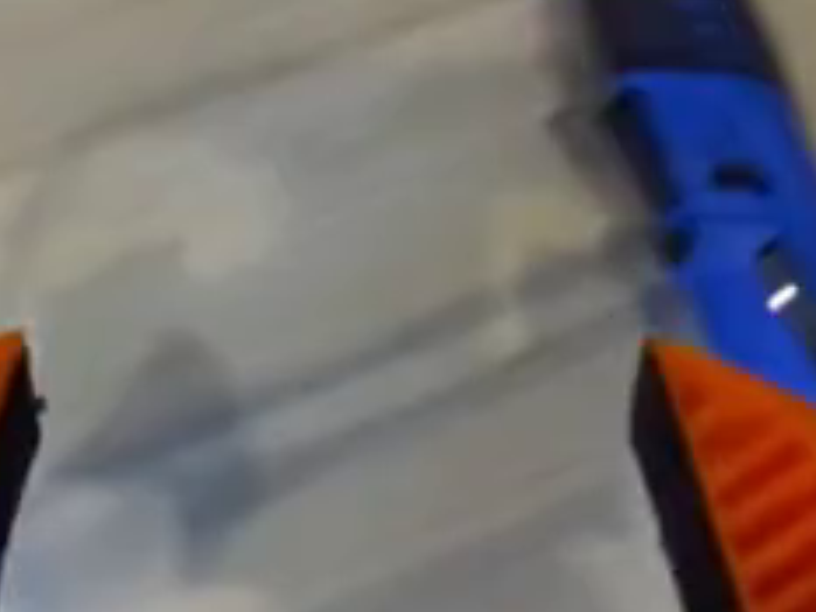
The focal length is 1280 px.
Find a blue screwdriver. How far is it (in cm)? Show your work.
Pixel: (723, 197)
Edge pixels: (645, 222), (811, 147)
Size in the image = sqrt((811 - 645)^2 + (222 - 147)^2) = 182 px
True size: about 4.9 cm
Distance from the camera = focal length * true size / size in the image = 1280 * 4.9 / 182 = 34.5 cm
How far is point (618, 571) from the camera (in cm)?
39.3
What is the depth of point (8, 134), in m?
0.363
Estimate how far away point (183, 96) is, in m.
0.370
